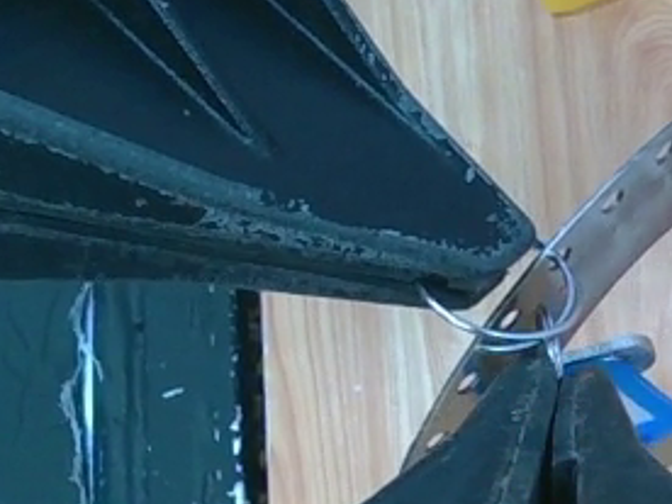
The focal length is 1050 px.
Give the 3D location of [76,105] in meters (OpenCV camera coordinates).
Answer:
(-0.029, -0.017, 0.133)

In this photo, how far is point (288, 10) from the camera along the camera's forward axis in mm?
151

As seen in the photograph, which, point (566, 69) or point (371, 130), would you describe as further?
point (566, 69)

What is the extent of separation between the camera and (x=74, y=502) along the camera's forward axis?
1.403 feet

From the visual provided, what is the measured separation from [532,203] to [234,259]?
0.245 m

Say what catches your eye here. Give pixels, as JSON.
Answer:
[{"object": "blue-headed key", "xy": [639, 388]}]

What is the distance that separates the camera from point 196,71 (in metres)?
0.137

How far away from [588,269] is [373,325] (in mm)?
230

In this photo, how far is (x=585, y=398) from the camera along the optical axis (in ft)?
0.400

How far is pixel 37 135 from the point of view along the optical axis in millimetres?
122

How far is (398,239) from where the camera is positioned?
136 mm

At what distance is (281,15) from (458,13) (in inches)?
10.50

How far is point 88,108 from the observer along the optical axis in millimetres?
134

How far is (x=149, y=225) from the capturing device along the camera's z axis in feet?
0.433

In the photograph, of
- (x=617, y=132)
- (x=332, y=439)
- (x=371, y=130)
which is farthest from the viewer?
(x=332, y=439)

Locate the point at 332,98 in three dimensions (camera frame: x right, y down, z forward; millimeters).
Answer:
(0, -21, 145)

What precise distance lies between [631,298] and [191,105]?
234 millimetres
